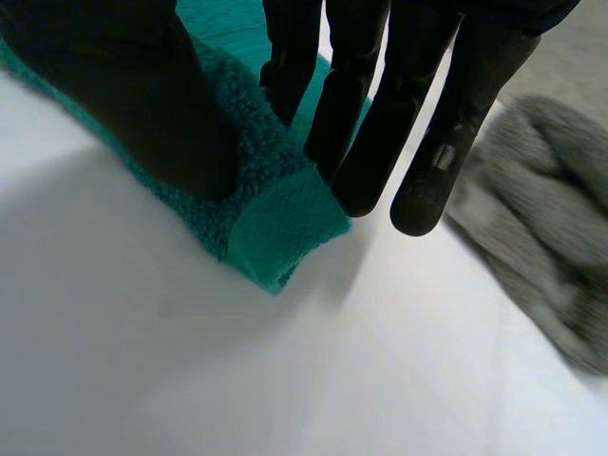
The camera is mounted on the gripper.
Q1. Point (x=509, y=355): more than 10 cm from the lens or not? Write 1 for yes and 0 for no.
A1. 1

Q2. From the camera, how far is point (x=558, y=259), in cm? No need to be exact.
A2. About 21 cm

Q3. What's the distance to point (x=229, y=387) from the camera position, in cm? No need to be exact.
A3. About 12 cm

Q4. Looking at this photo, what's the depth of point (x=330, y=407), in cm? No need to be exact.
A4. About 13 cm

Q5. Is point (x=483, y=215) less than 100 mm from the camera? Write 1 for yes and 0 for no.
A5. 0

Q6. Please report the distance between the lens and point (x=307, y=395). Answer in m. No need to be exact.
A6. About 0.13 m

